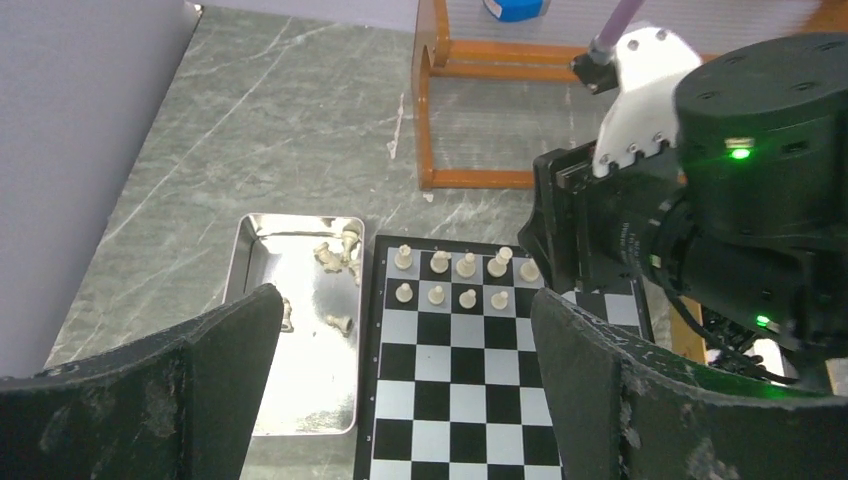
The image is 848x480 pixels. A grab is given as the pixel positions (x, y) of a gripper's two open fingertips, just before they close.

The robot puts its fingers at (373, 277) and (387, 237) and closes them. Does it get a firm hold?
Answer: No

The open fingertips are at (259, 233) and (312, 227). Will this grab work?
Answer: No

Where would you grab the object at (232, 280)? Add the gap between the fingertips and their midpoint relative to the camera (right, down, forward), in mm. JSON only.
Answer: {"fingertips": [[303, 208], [308, 274]], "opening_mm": 73, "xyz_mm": [-115, -2, 425]}

